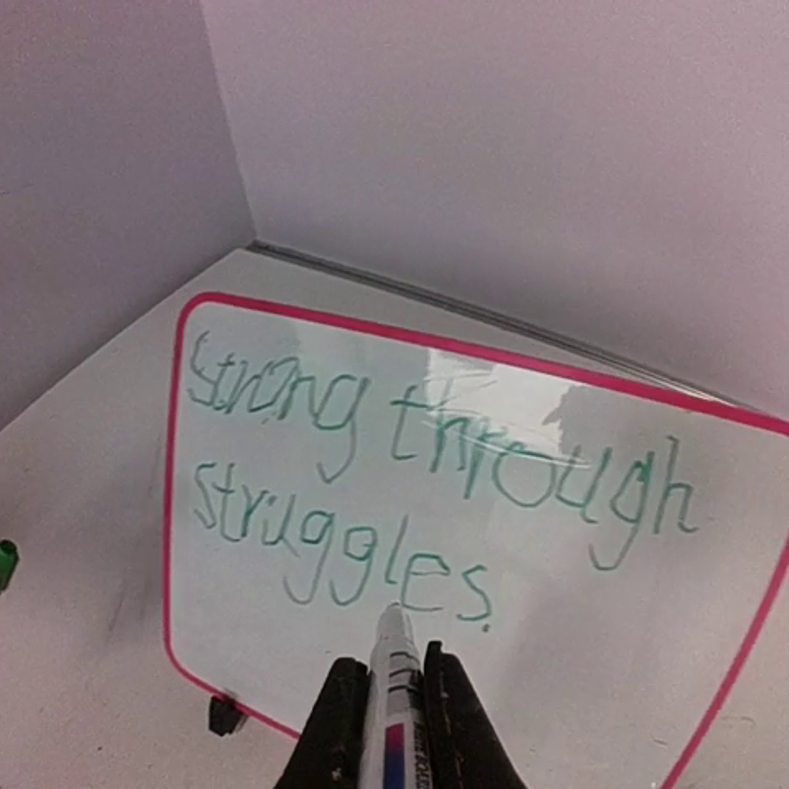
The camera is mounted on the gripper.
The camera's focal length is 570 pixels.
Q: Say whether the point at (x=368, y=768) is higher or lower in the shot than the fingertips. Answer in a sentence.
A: In the shot, the point at (x=368, y=768) appears lower than the fingertips.
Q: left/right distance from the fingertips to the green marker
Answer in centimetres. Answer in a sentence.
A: My estimate is 19.9 cm left.
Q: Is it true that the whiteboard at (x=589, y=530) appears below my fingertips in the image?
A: No.
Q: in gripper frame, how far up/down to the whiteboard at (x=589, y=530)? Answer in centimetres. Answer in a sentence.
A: The gripper should go 8.1 cm down.
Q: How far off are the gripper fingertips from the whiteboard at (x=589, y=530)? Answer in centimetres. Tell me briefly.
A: My estimate: 18.1 cm.
